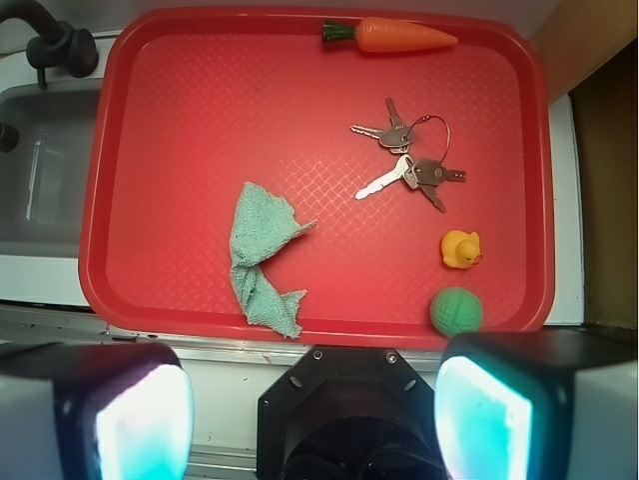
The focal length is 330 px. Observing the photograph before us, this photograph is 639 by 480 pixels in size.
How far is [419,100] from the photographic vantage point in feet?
1.01

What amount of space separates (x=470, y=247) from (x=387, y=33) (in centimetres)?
20.9

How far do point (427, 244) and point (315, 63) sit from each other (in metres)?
0.20

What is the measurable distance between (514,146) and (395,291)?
0.18 meters

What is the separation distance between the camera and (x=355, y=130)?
12.01 inches

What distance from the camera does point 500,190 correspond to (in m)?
0.30

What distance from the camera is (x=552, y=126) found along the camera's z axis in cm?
30.2

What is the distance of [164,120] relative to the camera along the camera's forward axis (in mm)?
313

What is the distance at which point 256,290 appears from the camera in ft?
0.92

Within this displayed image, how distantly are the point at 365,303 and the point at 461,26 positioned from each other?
0.28 m

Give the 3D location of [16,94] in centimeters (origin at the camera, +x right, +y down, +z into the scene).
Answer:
(-31.3, -16.4, 32.4)

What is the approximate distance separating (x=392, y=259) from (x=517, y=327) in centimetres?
12.2

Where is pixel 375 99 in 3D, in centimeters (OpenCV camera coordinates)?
(6.9, -13.8, 30.9)

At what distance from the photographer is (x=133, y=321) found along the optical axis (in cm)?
28.6

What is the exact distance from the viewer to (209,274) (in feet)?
0.98

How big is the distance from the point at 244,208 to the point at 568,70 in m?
0.31

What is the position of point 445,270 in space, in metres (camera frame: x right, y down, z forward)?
(0.127, 0.023, 0.292)

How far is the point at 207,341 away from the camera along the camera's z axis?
0.961ft
